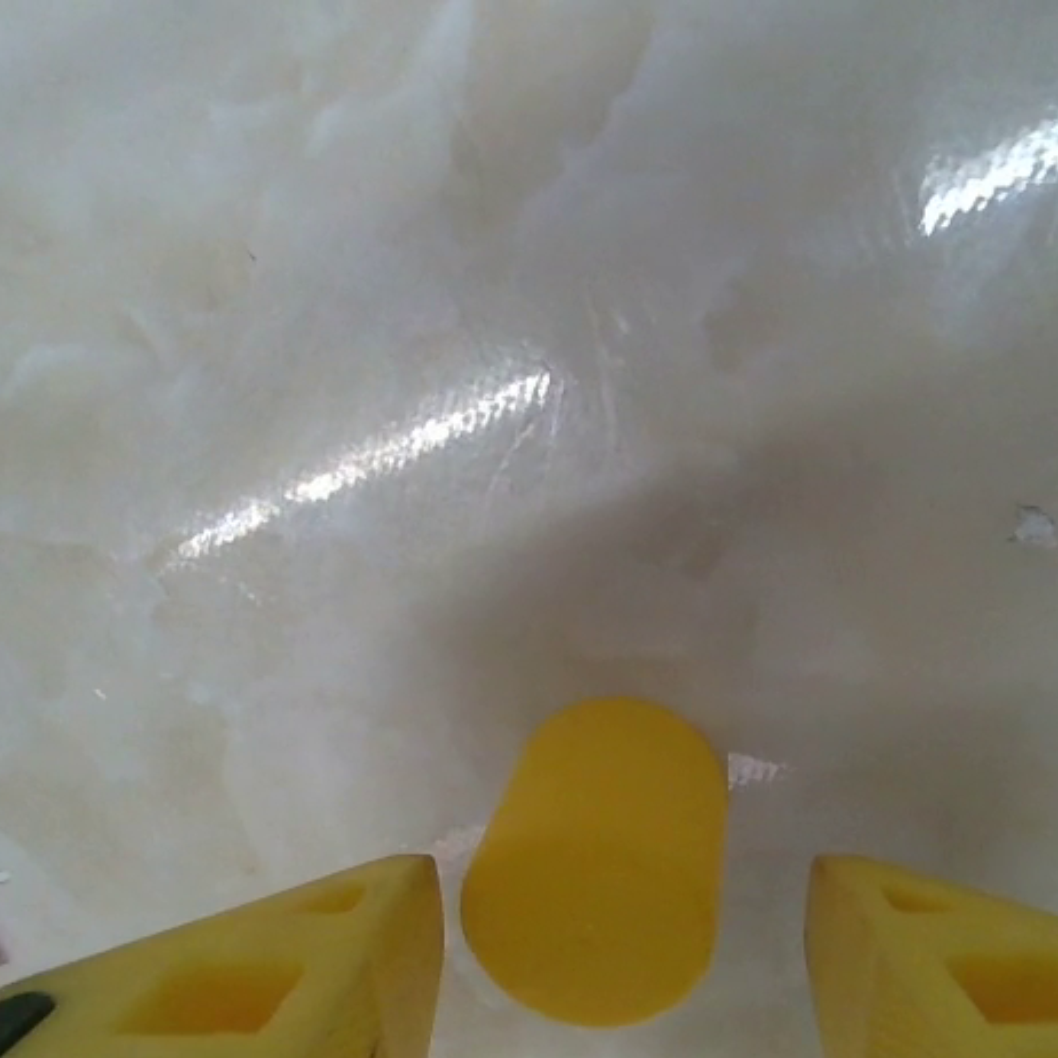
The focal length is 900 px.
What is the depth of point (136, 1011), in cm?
6.3
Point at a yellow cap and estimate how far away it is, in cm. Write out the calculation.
Location: (596, 882)
Opposite edges: (544, 1013), (679, 719)
Apparent size = √((679 - 544)² + (1013 - 719)²) = 324 px
Physical size ≈ 3.3 cm
Distance = focal length × physical size / apparent size = 900 × 3.3 / 324 = 9.2 cm
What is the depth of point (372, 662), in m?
0.107
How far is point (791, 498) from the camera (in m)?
0.094
